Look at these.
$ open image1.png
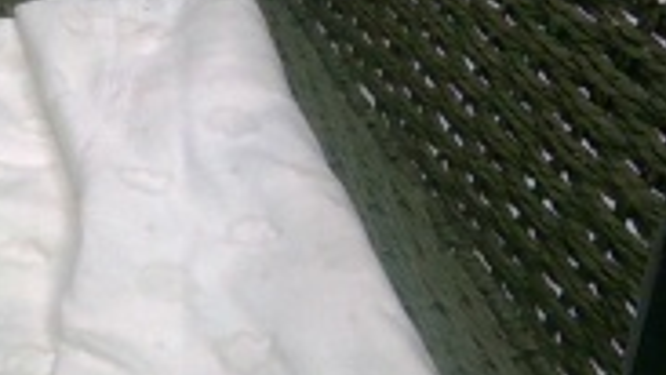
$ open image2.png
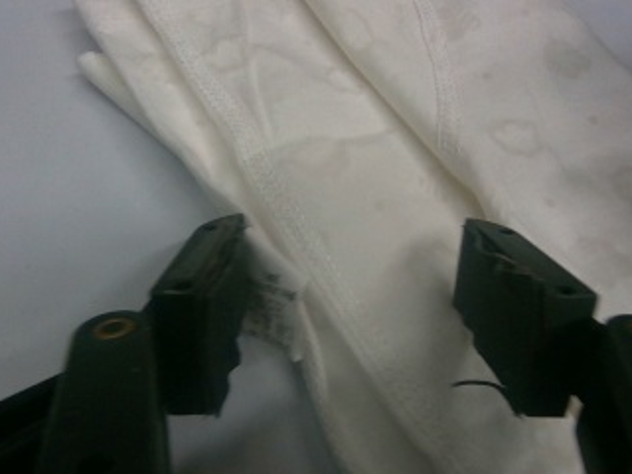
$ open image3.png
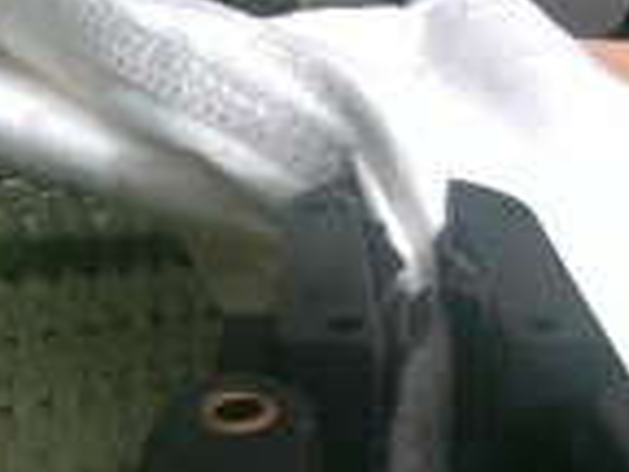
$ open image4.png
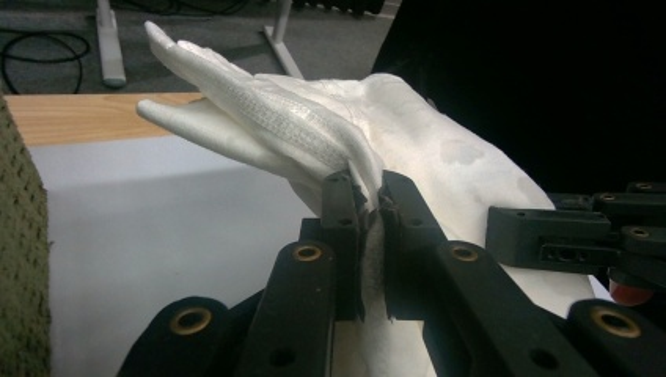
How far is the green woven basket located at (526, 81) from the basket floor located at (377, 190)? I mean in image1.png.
My estimate is 7.3 cm.
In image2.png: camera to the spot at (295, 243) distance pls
Somewhere near 9.9 cm.
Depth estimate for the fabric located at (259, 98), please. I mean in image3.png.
Around 12.2 cm.
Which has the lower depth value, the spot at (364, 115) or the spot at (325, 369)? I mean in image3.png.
the spot at (325, 369)
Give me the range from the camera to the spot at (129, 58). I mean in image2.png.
12.0 cm from the camera.
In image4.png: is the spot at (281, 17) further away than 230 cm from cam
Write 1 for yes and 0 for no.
0
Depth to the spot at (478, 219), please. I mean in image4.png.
Somewhere near 14.1 cm.
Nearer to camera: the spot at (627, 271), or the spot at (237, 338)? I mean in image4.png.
Going with the spot at (237, 338).
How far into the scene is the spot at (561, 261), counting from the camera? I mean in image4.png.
The camera is 12.7 cm from the spot at (561, 261).
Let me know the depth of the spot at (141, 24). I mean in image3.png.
It's roughly 12.4 cm from the lens.
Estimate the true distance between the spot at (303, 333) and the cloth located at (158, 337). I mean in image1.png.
That's roughly 4.1 cm.
